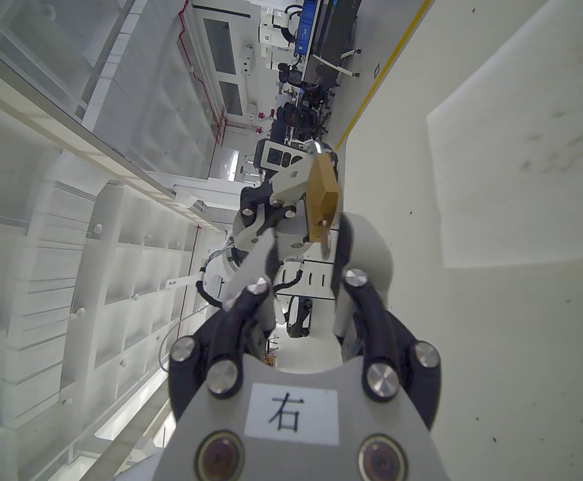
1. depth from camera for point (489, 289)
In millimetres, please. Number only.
183
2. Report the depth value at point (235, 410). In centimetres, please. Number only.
5.2
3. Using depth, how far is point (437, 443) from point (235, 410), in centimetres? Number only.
29.5
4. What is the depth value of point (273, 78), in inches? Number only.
193.0
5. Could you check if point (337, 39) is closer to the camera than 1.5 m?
Nope.
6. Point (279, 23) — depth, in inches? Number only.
119.4
